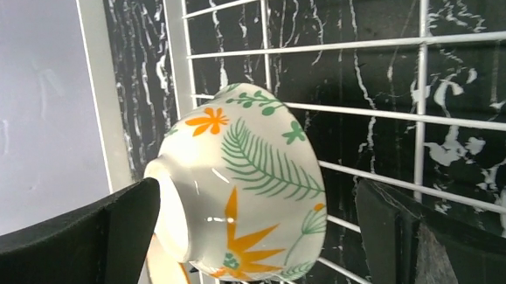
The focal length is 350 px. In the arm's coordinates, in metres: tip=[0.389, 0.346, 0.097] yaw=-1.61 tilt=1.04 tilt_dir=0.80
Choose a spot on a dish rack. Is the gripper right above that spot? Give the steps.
Dish rack: at (177, 17)
Where the gripper would land: (262, 183)
Error right in the picture ~ -0.120 m
Error up in the picture ~ 0.077 m
Picture right, in the arm's axes = (cos(yaw), sin(yaw)) = (cos(-1.61), sin(-1.61)) = (-0.039, -0.999)
Picture up, in the arm's axes = (-sin(yaw), cos(yaw)) = (0.999, -0.039)
Move = error right * picture right + error up * picture up = -0.120 * (-0.039, -0.999) + 0.077 * (0.999, -0.039) = (0.082, 0.117) m
Target = tip + move = (0.389, 0.346) + (0.082, 0.117) = (0.471, 0.463) m
Length of the move = sqrt(0.082**2 + 0.117**2) = 0.143 m
Lined up (within 0.02 m)? 0.143 >= 0.02, so no
